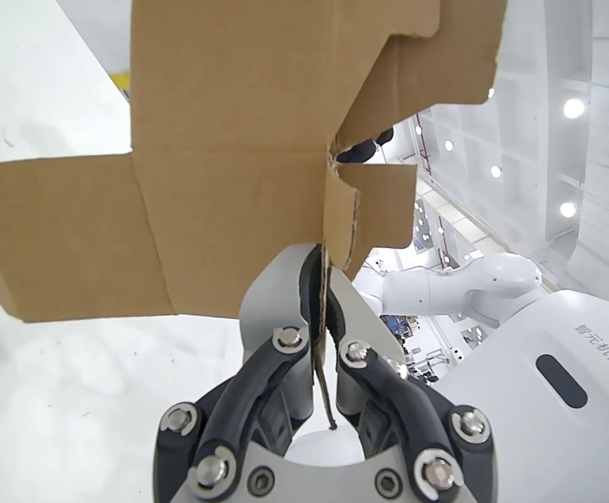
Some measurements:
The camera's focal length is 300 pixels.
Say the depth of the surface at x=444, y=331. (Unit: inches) 238.8 inches
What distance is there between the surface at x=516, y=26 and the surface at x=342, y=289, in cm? 590.0 centimeters
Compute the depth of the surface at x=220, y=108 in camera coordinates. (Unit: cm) 12.5 centimeters
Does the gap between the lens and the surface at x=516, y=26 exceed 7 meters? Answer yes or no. no
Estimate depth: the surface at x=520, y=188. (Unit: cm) 505.8 centimeters
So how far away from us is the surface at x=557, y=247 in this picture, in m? 4.902 meters
